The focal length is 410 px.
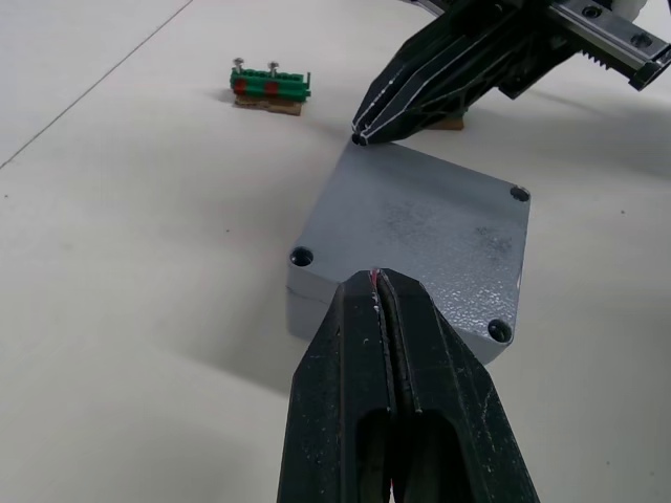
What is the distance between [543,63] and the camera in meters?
0.169

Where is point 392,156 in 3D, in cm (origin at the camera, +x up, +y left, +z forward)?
(3.5, -2.2, 15.5)

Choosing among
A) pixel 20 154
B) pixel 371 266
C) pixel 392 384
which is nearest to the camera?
pixel 392 384

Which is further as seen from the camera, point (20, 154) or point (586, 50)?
point (20, 154)

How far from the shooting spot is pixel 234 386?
0.145 meters

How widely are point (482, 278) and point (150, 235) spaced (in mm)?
140

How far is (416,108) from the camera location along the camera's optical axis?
0.497 feet

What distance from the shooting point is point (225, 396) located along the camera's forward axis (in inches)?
5.63

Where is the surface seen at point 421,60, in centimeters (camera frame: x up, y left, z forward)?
(7.1, -3.2, 15.2)

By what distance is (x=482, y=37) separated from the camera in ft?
0.493

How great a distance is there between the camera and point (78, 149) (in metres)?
0.208

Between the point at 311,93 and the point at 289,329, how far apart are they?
0.145m

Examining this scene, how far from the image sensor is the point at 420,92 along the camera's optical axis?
148 mm

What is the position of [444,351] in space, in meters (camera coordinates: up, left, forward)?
(-0.016, -0.017, 0.064)

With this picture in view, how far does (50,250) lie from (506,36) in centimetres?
20.5

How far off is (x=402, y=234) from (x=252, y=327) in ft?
0.228

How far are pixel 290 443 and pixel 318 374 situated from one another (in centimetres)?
1.1

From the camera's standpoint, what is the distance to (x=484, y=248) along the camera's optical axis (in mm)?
135

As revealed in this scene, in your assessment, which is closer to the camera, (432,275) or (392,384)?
(392,384)

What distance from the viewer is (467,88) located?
0.155 m

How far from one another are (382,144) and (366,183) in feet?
0.074

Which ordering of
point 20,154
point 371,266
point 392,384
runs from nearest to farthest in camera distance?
point 392,384 < point 371,266 < point 20,154
